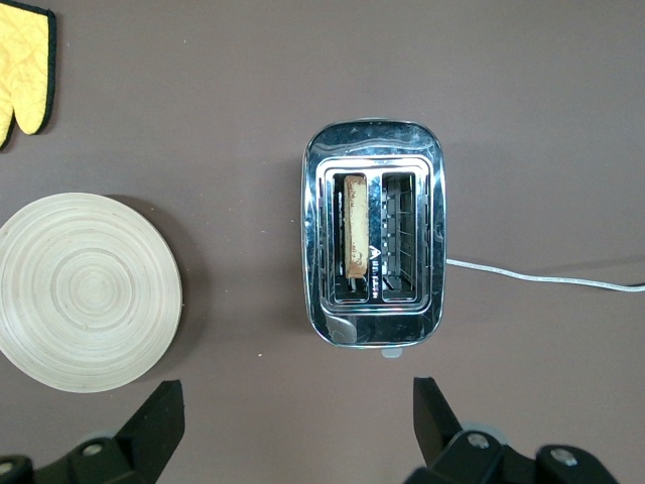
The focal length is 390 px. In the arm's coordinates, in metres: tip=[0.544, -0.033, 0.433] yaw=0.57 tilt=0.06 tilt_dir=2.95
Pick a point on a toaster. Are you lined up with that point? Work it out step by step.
Toaster: at (374, 152)
Where the gripper would land: (323, 281)
Gap right in the image ≈ 0.054 m
Gap up in the image ≈ 0.135 m
Image right, in the arm's axes = (cos(yaw), sin(yaw)) = (cos(0.57), sin(0.57)) = (0.842, 0.540)
Image up, in the arm's axes = (-sin(yaw), cos(yaw)) = (-0.540, 0.842)
Move = gap right × image right + gap up × image up = 0.054 × (0.842, 0.540) + 0.135 × (-0.540, 0.842) = (-0.027, 0.143) m
Goal = tip + move = (0.544, -0.033) + (-0.027, 0.143) = (0.517, 0.110) m
Distance to move = √((-0.027)² + 0.143²) = 0.146 m
Lined up (within 0.02 m)? 0.146 ≥ 0.02, so no
